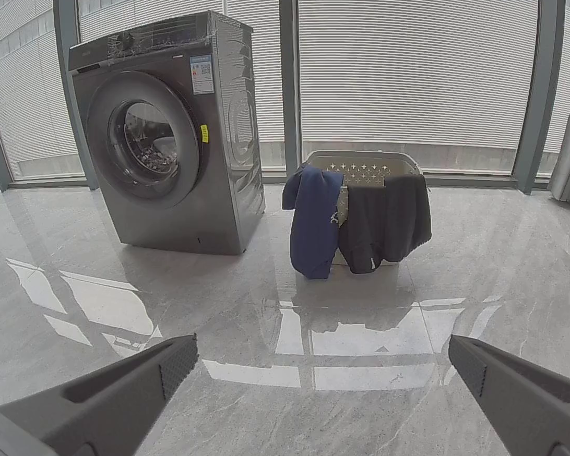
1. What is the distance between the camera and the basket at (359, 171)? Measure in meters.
0.992
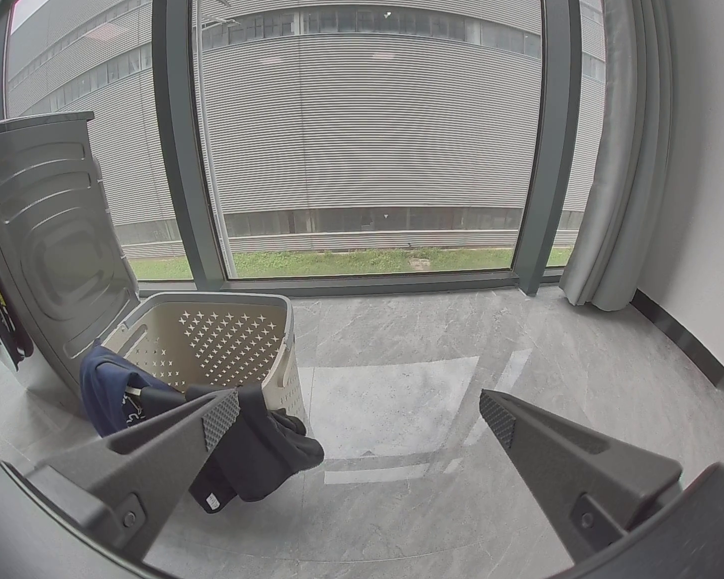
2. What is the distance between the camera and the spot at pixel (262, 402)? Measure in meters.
0.325
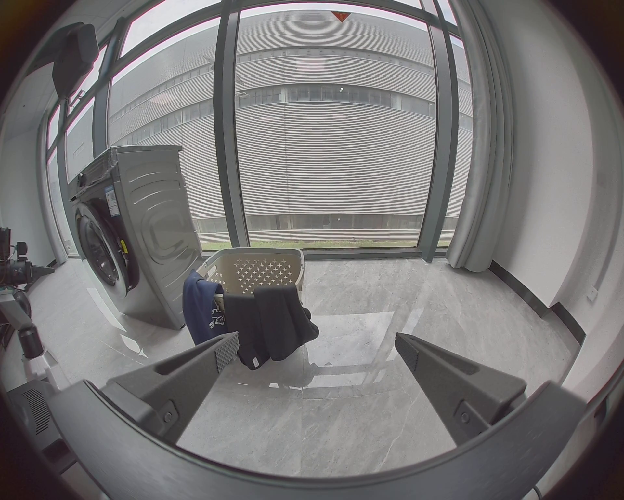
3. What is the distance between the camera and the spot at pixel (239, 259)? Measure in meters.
0.697
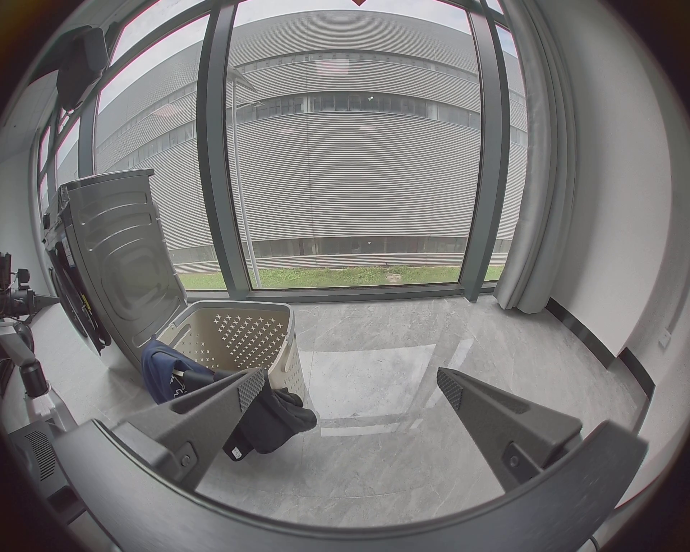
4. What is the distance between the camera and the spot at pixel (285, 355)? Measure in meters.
0.389
